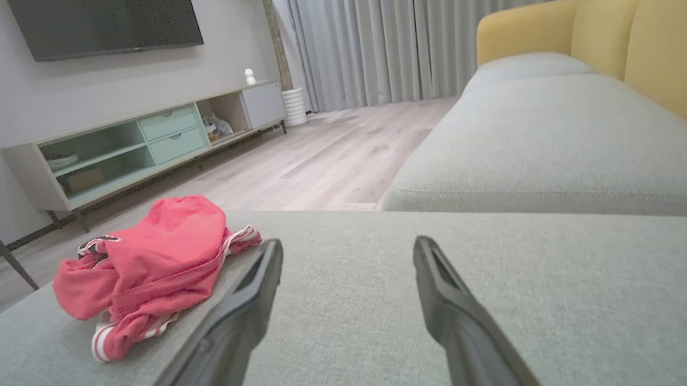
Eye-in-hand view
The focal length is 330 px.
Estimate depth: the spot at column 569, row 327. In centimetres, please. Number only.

19.8

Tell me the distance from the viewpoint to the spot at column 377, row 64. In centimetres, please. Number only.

364.1

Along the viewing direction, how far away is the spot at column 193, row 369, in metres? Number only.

0.060

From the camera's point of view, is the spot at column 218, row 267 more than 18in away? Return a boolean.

false

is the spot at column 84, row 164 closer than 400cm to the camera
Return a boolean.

true

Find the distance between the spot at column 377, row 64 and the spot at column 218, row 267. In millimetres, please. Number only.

3649

